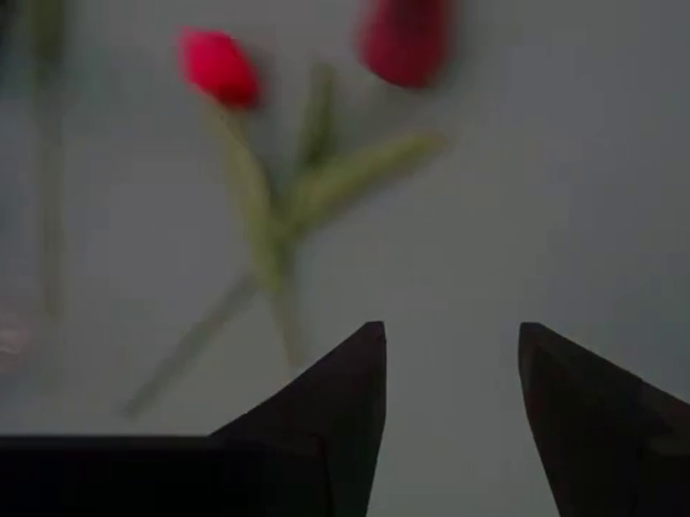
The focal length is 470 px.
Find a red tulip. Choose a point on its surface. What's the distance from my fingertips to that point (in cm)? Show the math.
Where the fingertips would meet: at (457, 340), depth ≈ 10.9 cm
Red tulip: at (222, 72), depth ≈ 23.4 cm
Ahead = object depth - fingertip depth = 23.4 - 10.9 = 12.5 cm
Right of the fingertips ≈ -10.7 cm
Down from the fingertips ≈ -11.4 cm
Total distance = √(ahead² + right² + down²) = √(12.5² + (-10.7)² + (-11.4)²) = 20.0 cm
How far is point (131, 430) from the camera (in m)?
0.32
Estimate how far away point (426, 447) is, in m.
0.20
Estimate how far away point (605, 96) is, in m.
0.17
